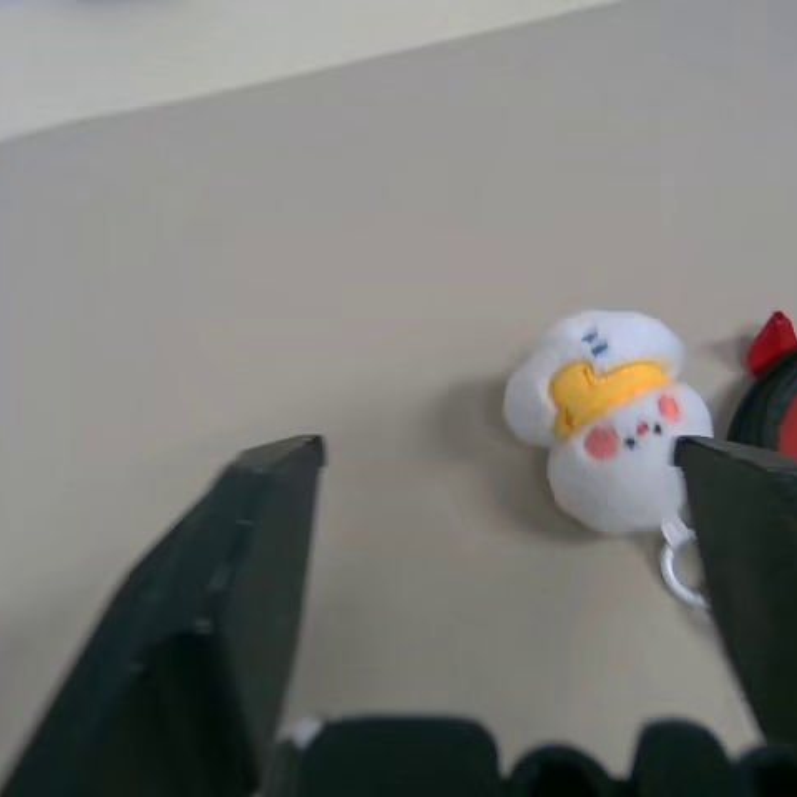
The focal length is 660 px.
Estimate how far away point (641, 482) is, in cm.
18.3
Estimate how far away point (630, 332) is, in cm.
19.5
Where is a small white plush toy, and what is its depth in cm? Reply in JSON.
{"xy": [606, 417], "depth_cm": 18.5}
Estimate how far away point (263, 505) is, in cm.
7.4
